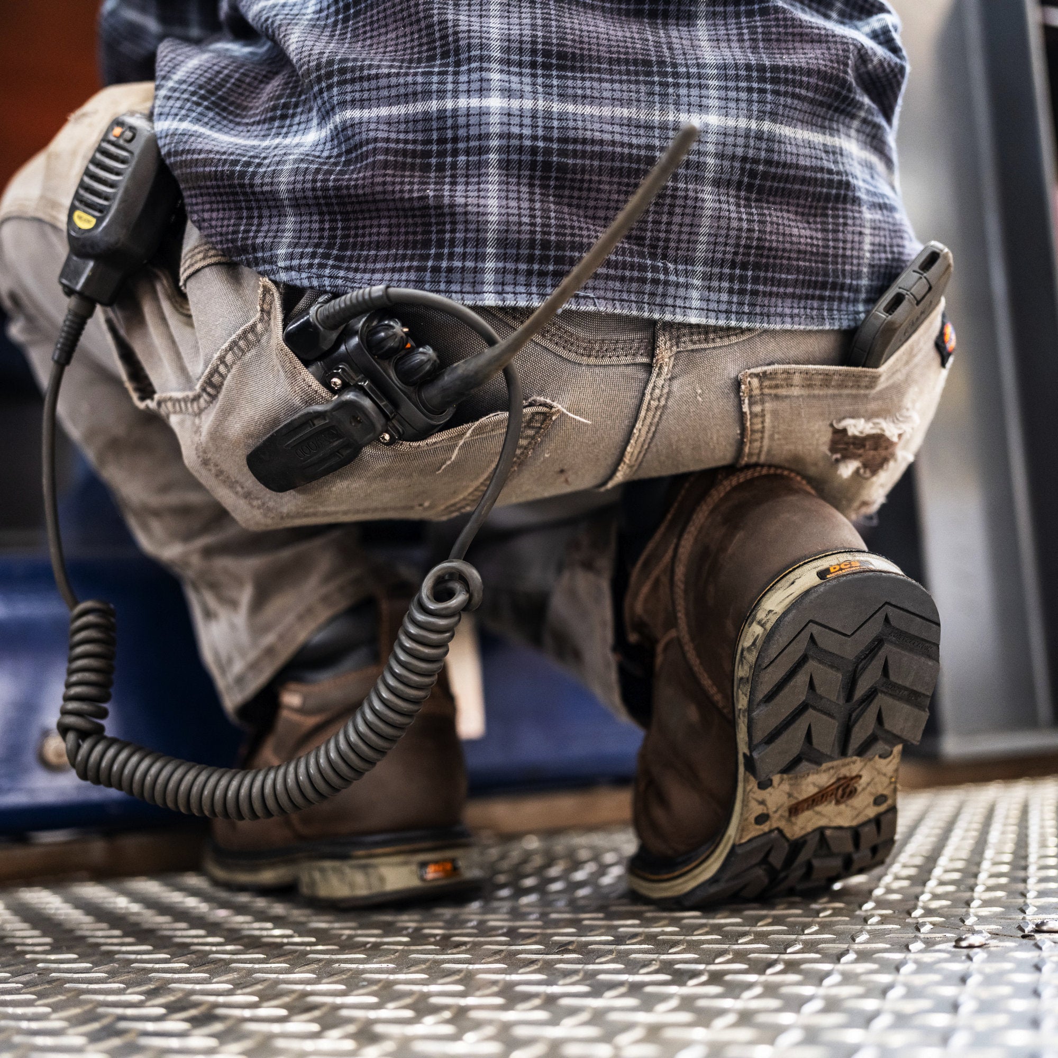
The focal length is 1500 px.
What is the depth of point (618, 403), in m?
0.73
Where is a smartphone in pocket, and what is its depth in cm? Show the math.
Position in the image: (902, 307)
Edges: (856, 366), (948, 248)
Span in pixels = √((948 - 856)² + (366 - 248)²) = 150 px
Actual span ≈ 7.4 cm
Distance = focal length · actual span / span in pixels = 1500 · 7.4 / 150 = 74.0 cm
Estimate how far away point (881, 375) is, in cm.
75.4
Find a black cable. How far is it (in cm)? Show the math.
Position in the image: (313, 764)
Edges: (72, 759), (516, 450)
Span in pixels = √((516 - 72)² + (759 - 450)²) = 541 px
Actual span ≈ 26.2 cm
Distance = focal length · actual span / span in pixels = 1500 · 26.2 / 541 = 72.6 cm
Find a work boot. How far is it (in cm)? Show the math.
Position in the image: (771, 692)
Edges: (755, 898), (781, 470)
Span in pixels = √((781 - 755)² + (898 - 470)²) = 429 px
Actual span ≈ 21.1 cm
Distance = focal length · actual span / span in pixels = 1500 · 21.1 / 429 = 73.8 cm
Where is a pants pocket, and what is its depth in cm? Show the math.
Position in the image: (289, 389)
Edges: (133, 341), (482, 488)
Span in pixels = √((482 - 133)² + (488 - 341)²) = 379 px
Actual span ≈ 18.2 cm
Distance = focal length · actual span / span in pixels = 1500 · 18.2 / 379 = 72.0 cm
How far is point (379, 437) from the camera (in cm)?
70.0
